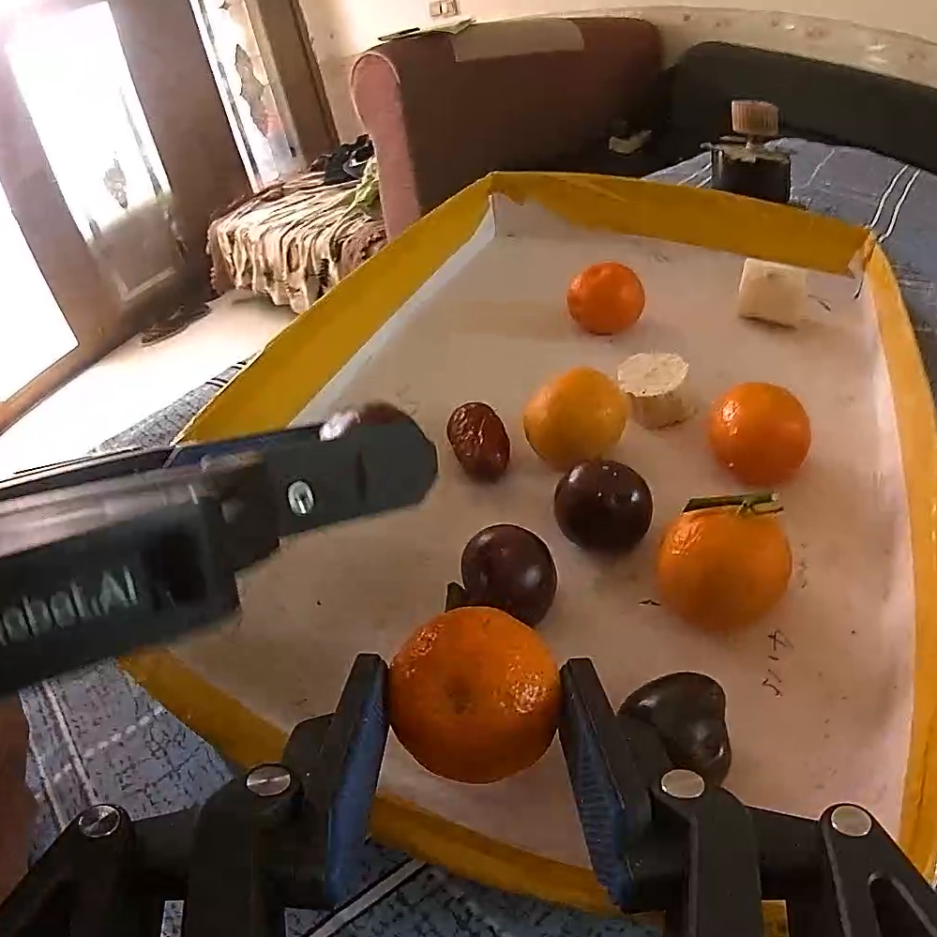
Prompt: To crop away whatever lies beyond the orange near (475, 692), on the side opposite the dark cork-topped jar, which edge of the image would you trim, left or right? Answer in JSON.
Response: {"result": "left"}

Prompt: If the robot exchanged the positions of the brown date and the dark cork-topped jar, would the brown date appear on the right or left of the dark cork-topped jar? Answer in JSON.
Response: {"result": "right"}

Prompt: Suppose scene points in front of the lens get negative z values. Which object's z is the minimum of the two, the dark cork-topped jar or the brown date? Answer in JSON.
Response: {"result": "the dark cork-topped jar"}

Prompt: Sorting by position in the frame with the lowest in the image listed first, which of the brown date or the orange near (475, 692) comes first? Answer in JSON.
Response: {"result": "the orange"}

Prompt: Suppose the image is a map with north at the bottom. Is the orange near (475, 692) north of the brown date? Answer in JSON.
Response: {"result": "yes"}

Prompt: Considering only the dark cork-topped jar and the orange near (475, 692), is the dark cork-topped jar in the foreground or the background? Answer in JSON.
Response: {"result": "the background"}

